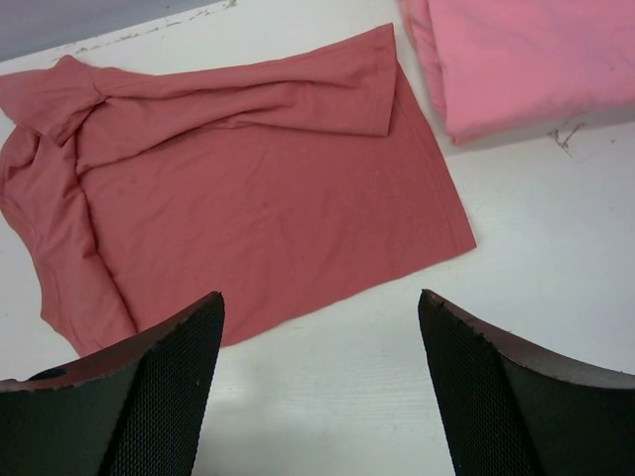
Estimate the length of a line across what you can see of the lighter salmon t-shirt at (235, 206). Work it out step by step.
True span: about 33.3 cm
Edge pixels: (222, 68), (248, 337)
Span in the image = sqrt((248 - 222)^2 + (337 - 68)^2) = 270 px
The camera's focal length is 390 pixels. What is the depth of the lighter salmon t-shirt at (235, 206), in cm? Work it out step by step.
Depth = focal length * true span / span in the image = 390 * 33.3 / 270 = 48.1 cm
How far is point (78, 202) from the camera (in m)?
0.51
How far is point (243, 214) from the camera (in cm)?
46.6
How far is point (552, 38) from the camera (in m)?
0.35
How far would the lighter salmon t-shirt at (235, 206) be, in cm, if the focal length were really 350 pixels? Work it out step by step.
Depth = focal length * true span / span in the image = 350 * 33.3 / 270 = 43.2 cm
